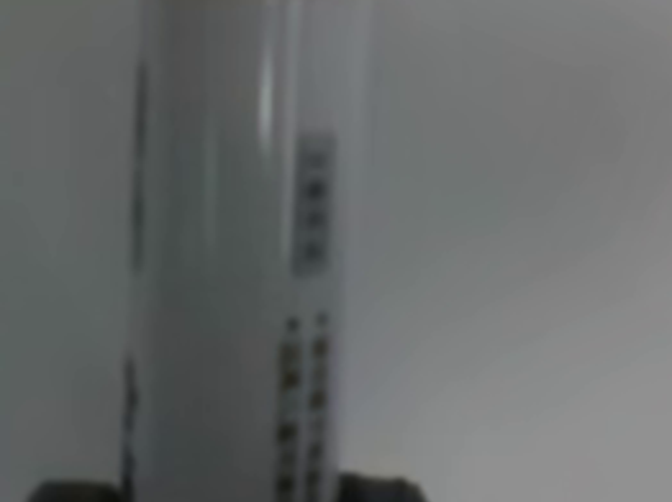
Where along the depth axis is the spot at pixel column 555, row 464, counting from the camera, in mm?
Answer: 189 millimetres
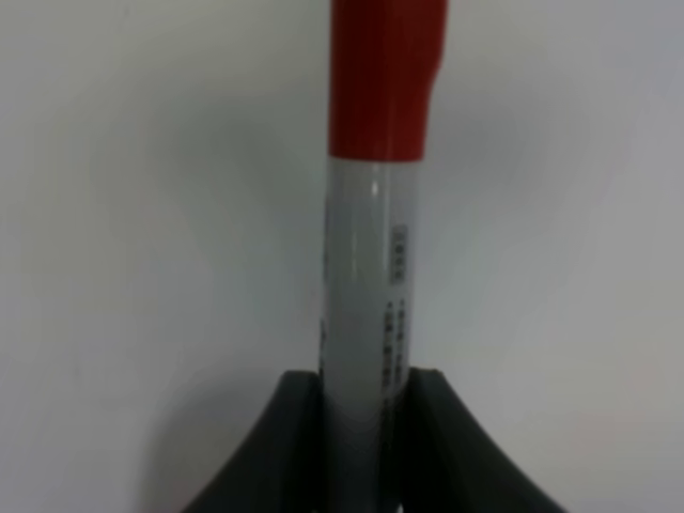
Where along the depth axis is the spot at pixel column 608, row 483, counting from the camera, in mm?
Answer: 238 millimetres
